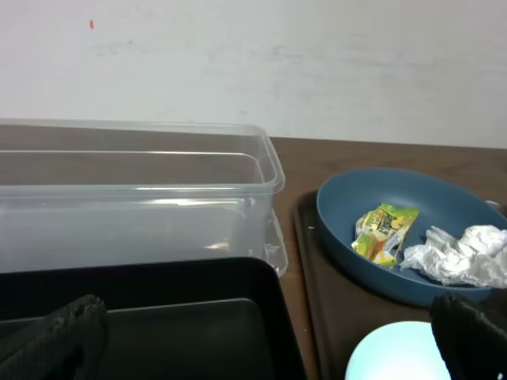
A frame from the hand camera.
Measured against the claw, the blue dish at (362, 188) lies right.
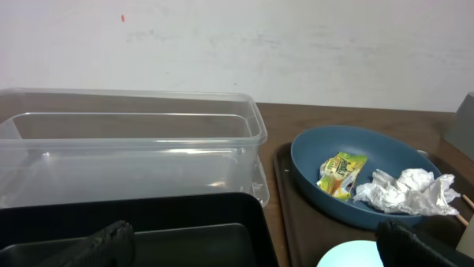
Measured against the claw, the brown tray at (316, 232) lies right.
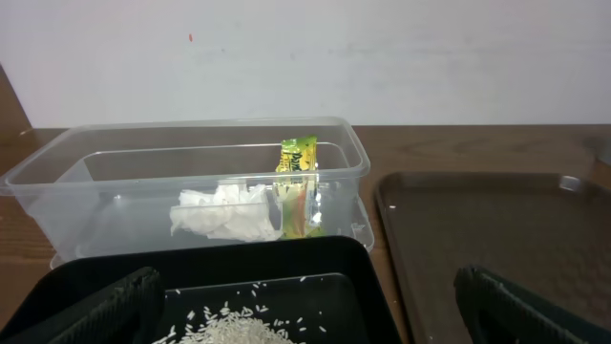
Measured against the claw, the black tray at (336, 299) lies right.
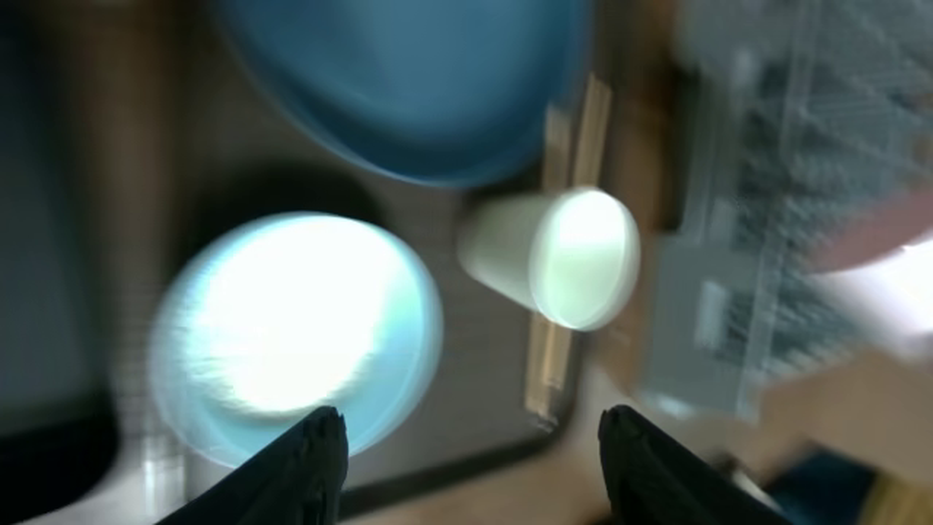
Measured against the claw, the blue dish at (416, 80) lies left.
